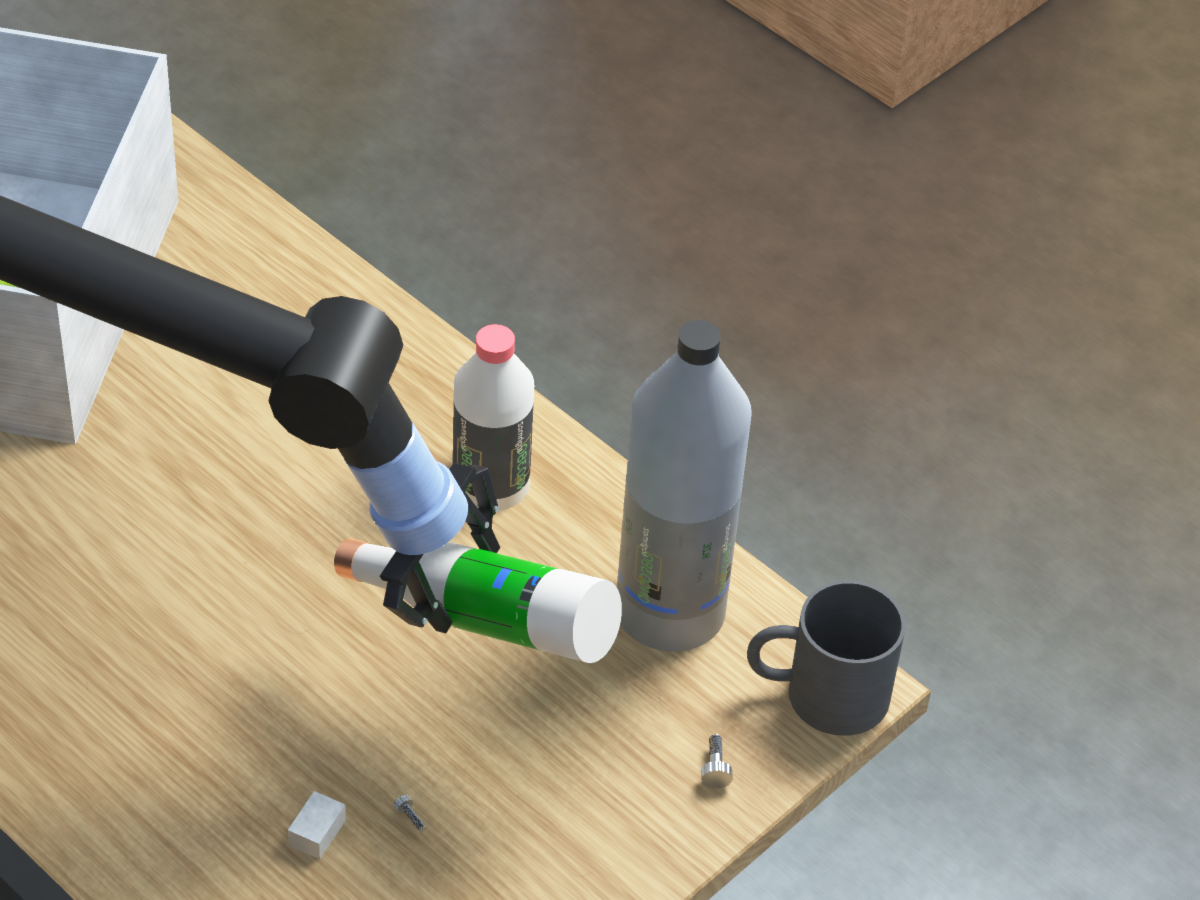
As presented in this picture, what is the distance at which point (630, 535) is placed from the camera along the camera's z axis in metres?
2.176

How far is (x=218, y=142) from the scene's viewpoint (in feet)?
11.997

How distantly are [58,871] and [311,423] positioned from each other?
1.375ft

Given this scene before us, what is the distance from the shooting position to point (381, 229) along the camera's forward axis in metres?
3.565

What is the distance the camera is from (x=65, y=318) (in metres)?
2.268

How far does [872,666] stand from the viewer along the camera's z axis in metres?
2.138

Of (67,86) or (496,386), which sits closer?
(496,386)

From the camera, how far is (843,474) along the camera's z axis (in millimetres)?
3330

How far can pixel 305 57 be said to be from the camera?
3.775m

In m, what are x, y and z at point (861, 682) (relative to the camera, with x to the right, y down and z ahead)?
(0.196, 0.174, 2.150)

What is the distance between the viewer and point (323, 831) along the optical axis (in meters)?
2.094

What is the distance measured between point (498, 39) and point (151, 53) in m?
1.423

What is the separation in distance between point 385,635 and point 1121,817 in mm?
1090

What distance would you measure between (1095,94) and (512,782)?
193.8 cm

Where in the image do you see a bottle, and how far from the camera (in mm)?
(682, 495), 2107 mm

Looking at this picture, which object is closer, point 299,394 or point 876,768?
point 299,394

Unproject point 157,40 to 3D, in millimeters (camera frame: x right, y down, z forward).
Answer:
(-584, -540, 3783)

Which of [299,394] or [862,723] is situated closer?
[299,394]
